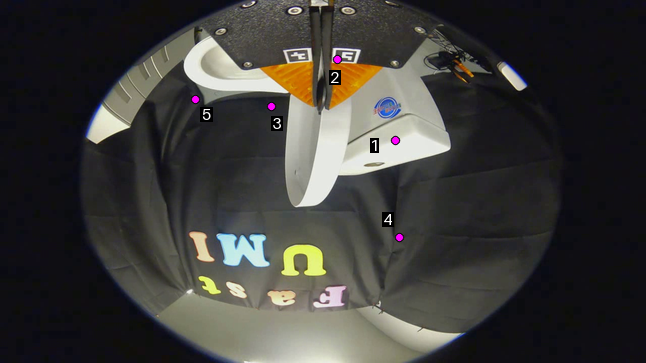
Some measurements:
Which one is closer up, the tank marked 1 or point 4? The tank marked 1
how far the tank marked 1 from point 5 139.0 cm
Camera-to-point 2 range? 6.5 cm
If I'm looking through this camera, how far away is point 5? 88.4 cm
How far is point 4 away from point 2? 121.3 cm
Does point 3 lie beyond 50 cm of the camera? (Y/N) Y
